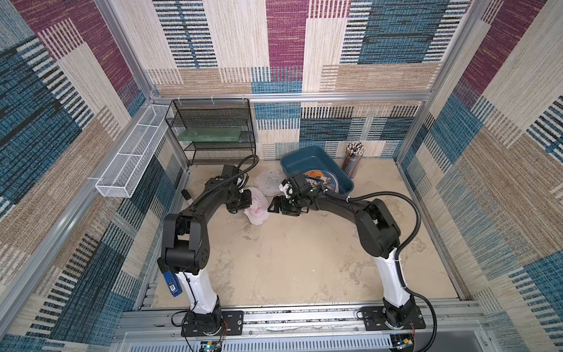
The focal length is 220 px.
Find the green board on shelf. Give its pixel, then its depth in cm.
(191, 134), 99.7 cm
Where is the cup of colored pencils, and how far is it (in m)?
(355, 149), 1.024 m
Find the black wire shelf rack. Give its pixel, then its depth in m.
(213, 133), 0.992 m
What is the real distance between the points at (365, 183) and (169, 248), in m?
0.93
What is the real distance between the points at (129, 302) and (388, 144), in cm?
136.1
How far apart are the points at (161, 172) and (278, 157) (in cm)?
59.0
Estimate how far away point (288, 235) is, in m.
0.95
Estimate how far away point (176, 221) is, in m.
0.51
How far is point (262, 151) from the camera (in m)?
1.23
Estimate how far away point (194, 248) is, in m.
0.50
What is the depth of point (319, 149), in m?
1.20
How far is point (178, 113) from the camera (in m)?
0.97
